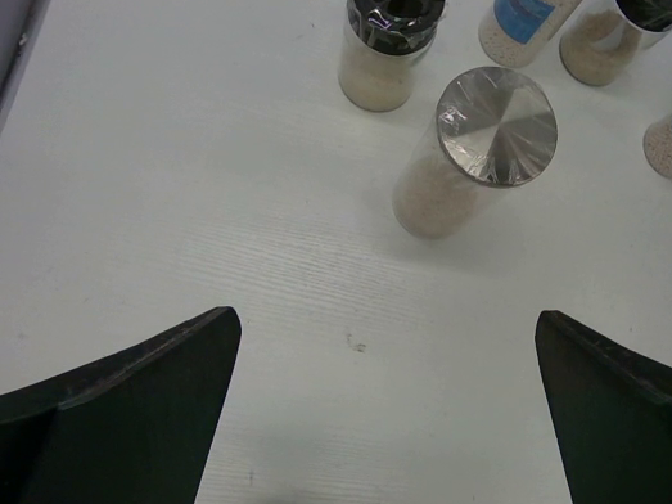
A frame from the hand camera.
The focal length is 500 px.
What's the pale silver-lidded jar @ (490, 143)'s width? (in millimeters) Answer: 58 mm
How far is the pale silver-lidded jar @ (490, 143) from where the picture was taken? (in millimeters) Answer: 259 mm
